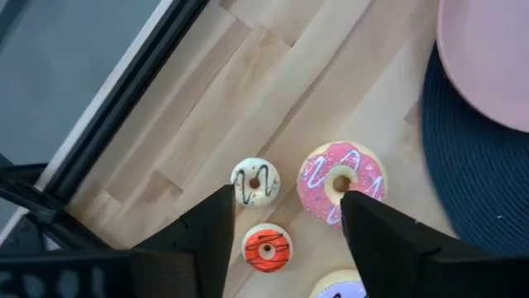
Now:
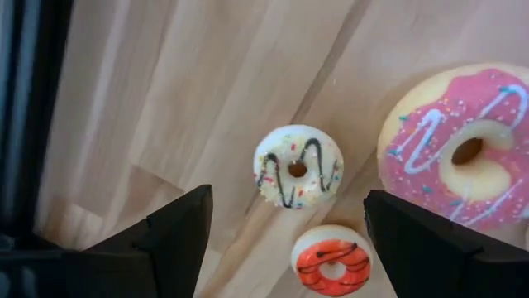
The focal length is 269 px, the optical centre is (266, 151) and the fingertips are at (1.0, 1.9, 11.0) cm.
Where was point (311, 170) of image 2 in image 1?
[262, 183]
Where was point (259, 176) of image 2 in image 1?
[232, 182]
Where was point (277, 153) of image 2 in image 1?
[244, 170]
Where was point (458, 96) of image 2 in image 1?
[331, 151]
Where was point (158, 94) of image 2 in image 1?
[185, 130]
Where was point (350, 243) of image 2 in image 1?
[279, 233]
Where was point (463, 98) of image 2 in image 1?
[333, 153]
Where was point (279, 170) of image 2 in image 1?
[244, 180]
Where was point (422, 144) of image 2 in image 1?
[315, 172]
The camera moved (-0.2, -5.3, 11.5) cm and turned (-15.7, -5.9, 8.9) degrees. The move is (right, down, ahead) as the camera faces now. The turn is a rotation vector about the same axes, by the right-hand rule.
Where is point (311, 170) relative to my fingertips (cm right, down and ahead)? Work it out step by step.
In image 1: (262, 183)
Lens distortion: small
Without the rotation = (262, 183) rotated by (15.7, 5.9, -8.9) degrees = (289, 107)
Shift in y = 107 − 170 = -63 px
Pixels from centre = 107 − 151 = -44 px
Depth = (focal length × move down − pixels from centre × move ahead) / shift = (269 × (-5.3) − (-44) × 11.5) / (-63) = (-1425.7 − (-506)) / (-63) = -919.7 / (-63) = 14.6 cm
Right of the camera = (x − centre x) × depth / focal length = (311 − 266) × 14.6 / 269 = 2.4 cm
Down from the camera = (y − centre y) × depth / focal length = (170 − 151) × 14.6 / 269 = 1.0 cm
Offset = (right, down, depth) − fingertips = (2.4, 1.0, 14.6) − (1.0, 1.9, 11.0) = (1.4, -0.9, 3.6) cm
Would closing now pinch that exact spot? no
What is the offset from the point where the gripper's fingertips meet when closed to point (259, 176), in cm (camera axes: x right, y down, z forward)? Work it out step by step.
In image 1: (232, 182)
Lens distortion: small
Without the rotation = (232, 182) rotated by (15.7, 5.9, -8.9) degrees = (259, 111)
Shift in y = 111 − 176 = -65 px
Pixels from centre = 111 − 151 = -40 px
Depth = (focal length × move down − pixels from centre × move ahead) / shift = (269 × (-5.3) − (-40) × 11.5) / (-65) = (-1425.7 − (-460)) / (-65) = -965.7 / (-65) = 14.9 cm
Right of the camera = (x − centre x) × depth / focal length = (259 − 266) × 14.9 / 269 = -0.4 cm
Down from the camera = (y − centre y) × depth / focal length = (176 − 151) × 14.9 / 269 = 1.4 cm
Offset = (right, down, depth) − fingertips = (-0.4, 1.4, 14.9) − (1.0, 1.9, 11.0) = (-1.4, -0.5, 3.9) cm
Would closing now pinch that exact spot? no
